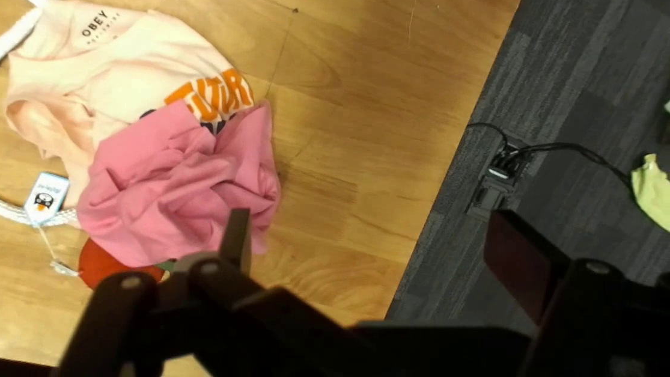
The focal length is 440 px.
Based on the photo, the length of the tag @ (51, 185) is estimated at 5cm.
